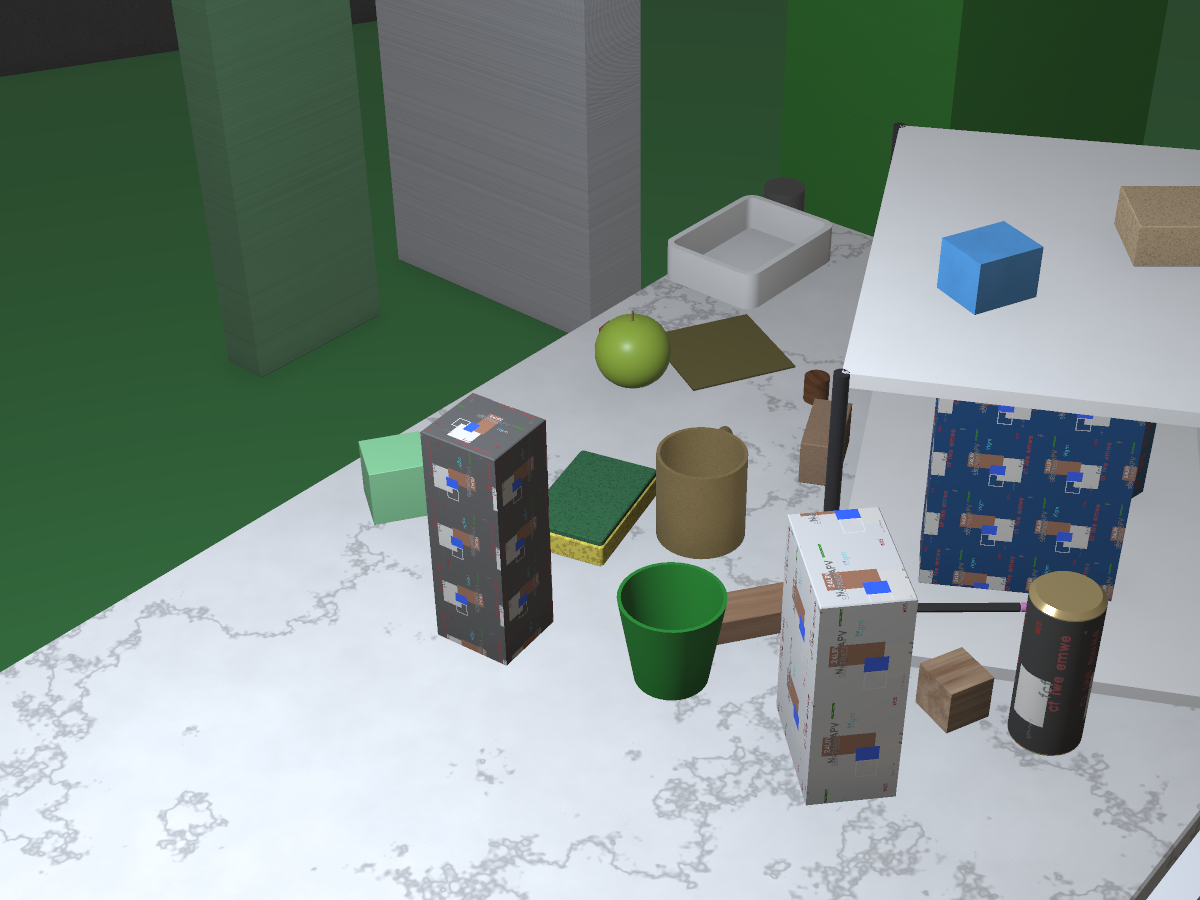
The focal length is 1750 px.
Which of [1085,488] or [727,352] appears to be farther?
[727,352]

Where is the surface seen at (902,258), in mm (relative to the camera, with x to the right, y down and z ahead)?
(232, -147, 1340)

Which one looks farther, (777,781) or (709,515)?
(709,515)

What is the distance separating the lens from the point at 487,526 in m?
1.275

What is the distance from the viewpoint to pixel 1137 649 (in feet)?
4.374

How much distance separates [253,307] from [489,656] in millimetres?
1561

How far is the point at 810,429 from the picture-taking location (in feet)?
5.024

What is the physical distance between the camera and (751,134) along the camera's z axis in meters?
3.619

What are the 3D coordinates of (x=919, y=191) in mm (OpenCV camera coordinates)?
(262, -212, 1433)

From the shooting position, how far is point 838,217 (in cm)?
275.4

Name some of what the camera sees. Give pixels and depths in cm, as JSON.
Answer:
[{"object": "block", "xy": [989, 267], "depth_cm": 125.0}, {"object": "cup", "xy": [671, 607], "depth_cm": 133.8}]

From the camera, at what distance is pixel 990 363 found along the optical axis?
1.213 metres

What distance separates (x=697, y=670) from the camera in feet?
4.248

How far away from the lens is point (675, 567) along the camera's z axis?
1.322 meters

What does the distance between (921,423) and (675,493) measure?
293mm

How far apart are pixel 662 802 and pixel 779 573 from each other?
0.901 ft

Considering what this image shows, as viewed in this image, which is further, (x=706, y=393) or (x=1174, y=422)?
(x=706, y=393)

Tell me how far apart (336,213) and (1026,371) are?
1832mm
